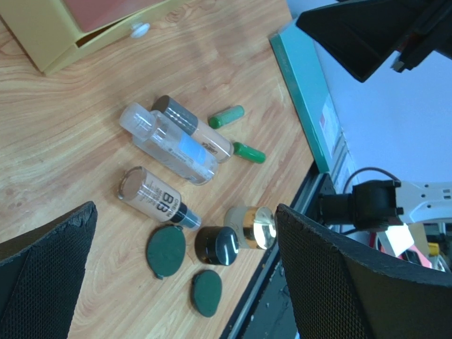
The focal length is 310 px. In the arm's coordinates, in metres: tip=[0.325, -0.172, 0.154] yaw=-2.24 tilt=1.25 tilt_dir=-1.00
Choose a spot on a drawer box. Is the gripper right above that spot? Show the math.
Drawer box: pixel (40, 21)
Spot straight below the gripper: (61, 224)
Error right in the image ≈ -0.052 m
Error up in the image ≈ 0.131 m
Image right, in the arm's axes = (cos(yaw), sin(yaw)) = (cos(-2.24), sin(-2.24)) = (-0.620, -0.784)
Image up, in the arm's axes = (-sin(yaw), cos(yaw)) = (0.784, -0.620)
Move = error right · image right + error up · image up = -0.052 · (-0.620, -0.784) + 0.131 · (0.784, -0.620) = (0.135, -0.040) m
Goal = tip + move = (0.325, -0.172) + (0.135, -0.040) = (0.460, -0.212) m
Distance to move = √(0.135² + (-0.040)²) = 0.141 m
Lined up (within 0.02 m)? 0.141 ≥ 0.02, so no
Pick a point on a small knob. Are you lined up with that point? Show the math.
Small knob: pixel (136, 33)
Spot straight below the gripper: (61, 224)
Error right in the image ≈ 0.034 m
Error up in the image ≈ 0.176 m
Image right, in the arm's axes = (cos(yaw), sin(yaw)) = (cos(-2.24), sin(-2.24)) = (-0.620, -0.784)
Image up, in the arm's axes = (-sin(yaw), cos(yaw)) = (0.784, -0.620)
Move = error right · image right + error up · image up = 0.034 · (-0.620, -0.784) + 0.176 · (0.784, -0.620) = (0.117, -0.136) m
Goal = tip + move = (0.325, -0.172) + (0.117, -0.136) = (0.442, -0.308) m
Distance to move = √(0.117² + (-0.136)²) = 0.179 m
Lined up (within 0.02 m)? 0.179 ≥ 0.02, so no
